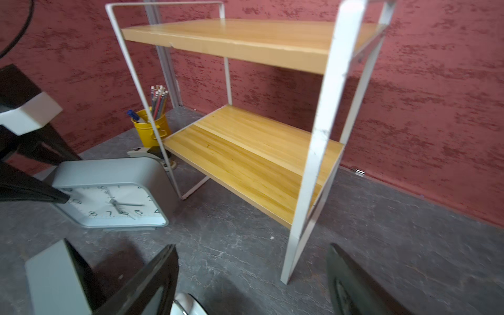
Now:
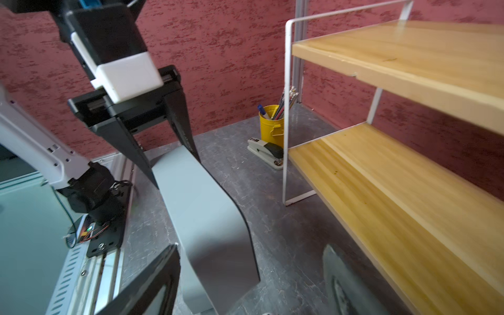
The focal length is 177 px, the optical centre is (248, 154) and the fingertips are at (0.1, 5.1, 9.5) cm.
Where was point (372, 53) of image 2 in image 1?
[185, 30]
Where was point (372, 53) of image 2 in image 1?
[186, 30]
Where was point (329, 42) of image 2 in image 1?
[156, 27]
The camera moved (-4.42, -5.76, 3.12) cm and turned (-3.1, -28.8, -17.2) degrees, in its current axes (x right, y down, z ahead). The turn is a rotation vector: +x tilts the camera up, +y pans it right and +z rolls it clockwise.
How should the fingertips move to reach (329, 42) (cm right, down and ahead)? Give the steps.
Same point in image 1: (156, 27)
Lens distortion: small, but non-square pixels can throw off triangulation
Depth ≈ 22.5 cm
Right of the camera ≈ 10.3 cm
Down from the camera ≈ -13.3 cm
Offset = (right, down, depth) - fingertips = (10.3, -13.3, 22.5) - (0.1, 5.1, 9.5) = (10.2, -18.4, 13.0) cm
Between the fingers? no
